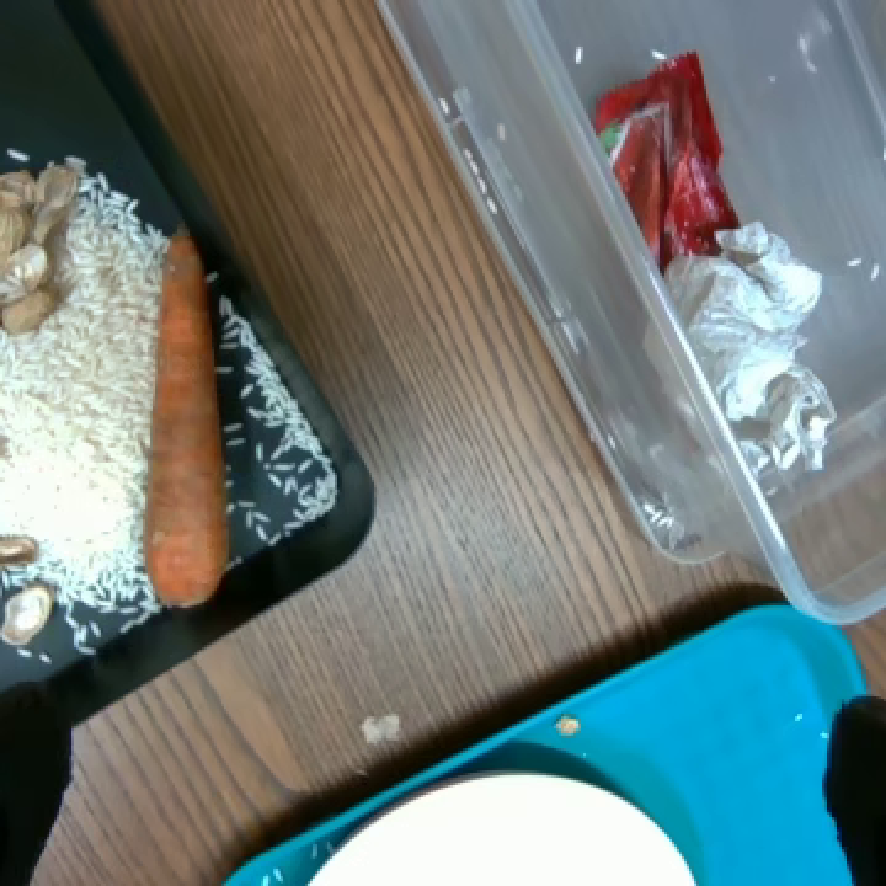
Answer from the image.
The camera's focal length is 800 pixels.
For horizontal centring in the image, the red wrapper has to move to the left.
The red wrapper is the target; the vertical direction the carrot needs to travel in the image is up.
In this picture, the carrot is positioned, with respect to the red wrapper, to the left.
